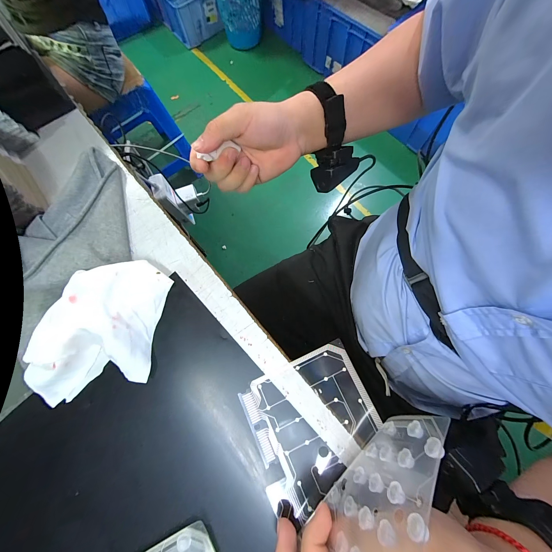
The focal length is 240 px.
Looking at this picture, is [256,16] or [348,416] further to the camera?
[256,16]

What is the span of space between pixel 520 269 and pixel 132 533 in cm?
38.1

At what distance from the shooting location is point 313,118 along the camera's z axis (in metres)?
0.263

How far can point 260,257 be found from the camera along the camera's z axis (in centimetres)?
121.7

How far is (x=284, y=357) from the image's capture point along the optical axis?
220 millimetres

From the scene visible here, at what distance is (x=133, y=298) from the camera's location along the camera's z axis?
216mm

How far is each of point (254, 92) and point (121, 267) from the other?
6.500ft

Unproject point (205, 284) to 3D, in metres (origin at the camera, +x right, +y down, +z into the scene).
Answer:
(-0.071, 0.009, 0.239)

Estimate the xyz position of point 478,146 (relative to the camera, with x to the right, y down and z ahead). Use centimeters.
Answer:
(15.0, -9.6, 17.5)

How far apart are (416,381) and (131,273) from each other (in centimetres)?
37.0

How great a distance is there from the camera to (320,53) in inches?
55.18

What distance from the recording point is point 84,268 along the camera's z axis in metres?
0.222

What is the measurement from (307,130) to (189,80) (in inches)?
69.40

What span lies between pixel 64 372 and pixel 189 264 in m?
0.143

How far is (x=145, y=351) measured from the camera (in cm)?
21.6

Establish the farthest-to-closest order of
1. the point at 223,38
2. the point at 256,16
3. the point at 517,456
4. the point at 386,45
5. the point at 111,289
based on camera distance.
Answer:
the point at 223,38
the point at 256,16
the point at 517,456
the point at 386,45
the point at 111,289

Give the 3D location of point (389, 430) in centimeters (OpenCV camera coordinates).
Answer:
(8.4, 11.4, 17.6)

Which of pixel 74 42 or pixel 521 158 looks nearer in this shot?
pixel 521 158

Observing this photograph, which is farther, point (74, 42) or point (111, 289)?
point (74, 42)

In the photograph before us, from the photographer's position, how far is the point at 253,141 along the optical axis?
24.8 cm

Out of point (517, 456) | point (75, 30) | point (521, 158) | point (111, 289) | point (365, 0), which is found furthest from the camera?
point (365, 0)

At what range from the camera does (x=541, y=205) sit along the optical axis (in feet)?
0.475

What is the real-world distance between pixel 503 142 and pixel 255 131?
7.75 inches
